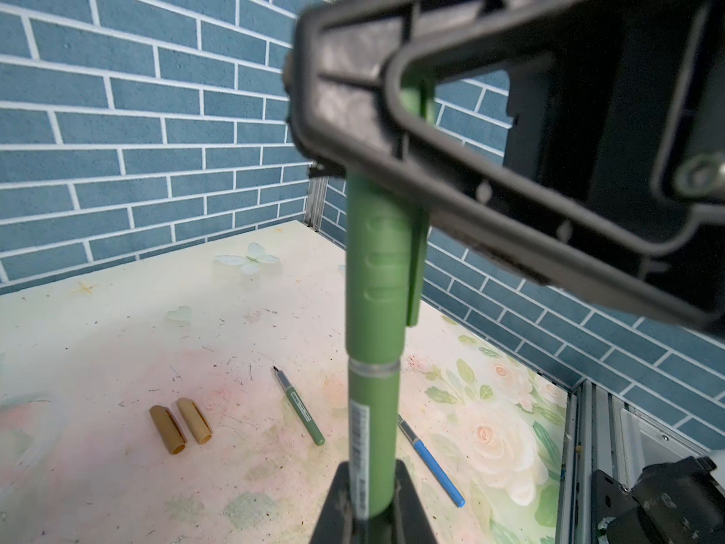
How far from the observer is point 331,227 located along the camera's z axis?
0.85 m

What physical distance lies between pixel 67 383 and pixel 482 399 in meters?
0.55

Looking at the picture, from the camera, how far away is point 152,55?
0.44 m

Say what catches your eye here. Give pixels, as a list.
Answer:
- green cap (377, 264)
- green pen (372, 425)

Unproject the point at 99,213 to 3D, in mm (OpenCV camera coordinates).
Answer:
(-386, -80, 464)

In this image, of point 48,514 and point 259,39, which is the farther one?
point 259,39

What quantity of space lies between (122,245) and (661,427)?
988 mm

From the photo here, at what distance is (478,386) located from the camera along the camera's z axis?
49.2cm

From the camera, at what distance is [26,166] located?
38.4 centimetres

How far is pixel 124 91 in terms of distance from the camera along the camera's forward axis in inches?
16.86

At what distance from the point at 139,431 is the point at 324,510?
352 mm

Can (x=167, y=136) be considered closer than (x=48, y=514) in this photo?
No

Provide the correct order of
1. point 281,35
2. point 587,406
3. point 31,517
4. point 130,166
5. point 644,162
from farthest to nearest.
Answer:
point 281,35, point 587,406, point 130,166, point 31,517, point 644,162

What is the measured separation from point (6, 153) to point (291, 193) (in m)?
0.47

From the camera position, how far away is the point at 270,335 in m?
0.47

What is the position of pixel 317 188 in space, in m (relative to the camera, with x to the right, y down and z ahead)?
(-0.119, -0.200, 0.818)

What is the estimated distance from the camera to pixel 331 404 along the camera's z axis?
39.6 centimetres

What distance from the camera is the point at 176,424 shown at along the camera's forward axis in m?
0.33
